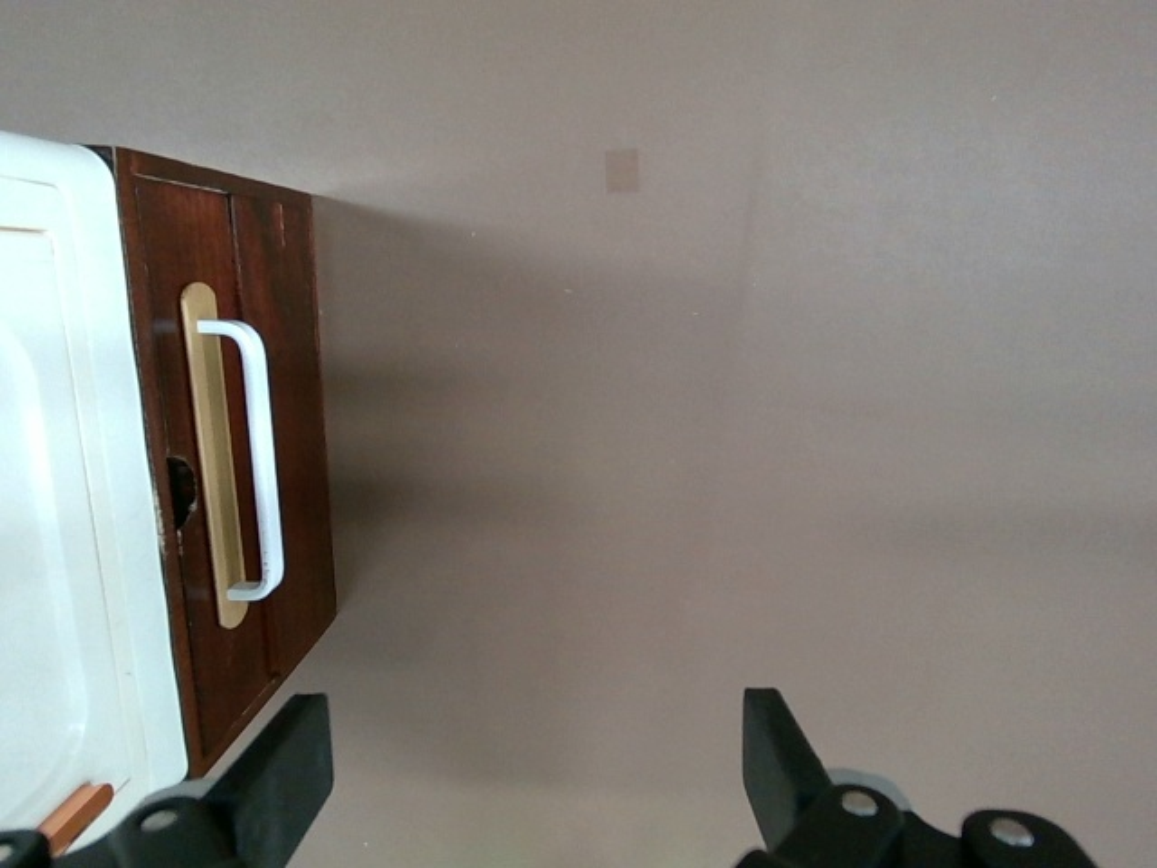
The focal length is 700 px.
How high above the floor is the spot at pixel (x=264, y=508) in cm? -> 15.3
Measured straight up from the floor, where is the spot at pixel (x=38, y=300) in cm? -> 25.4
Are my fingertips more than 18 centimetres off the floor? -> yes
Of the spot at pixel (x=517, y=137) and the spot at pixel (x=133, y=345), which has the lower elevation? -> spot at pixel (x=517, y=137)
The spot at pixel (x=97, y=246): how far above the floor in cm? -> 21.8
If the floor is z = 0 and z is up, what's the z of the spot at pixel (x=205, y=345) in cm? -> 15.8
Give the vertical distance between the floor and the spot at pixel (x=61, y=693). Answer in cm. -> 27.8
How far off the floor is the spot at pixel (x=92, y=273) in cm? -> 22.3
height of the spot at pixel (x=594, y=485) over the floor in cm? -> 0.0
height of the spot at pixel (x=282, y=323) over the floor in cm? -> 6.0
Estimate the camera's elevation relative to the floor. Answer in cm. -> 53.6
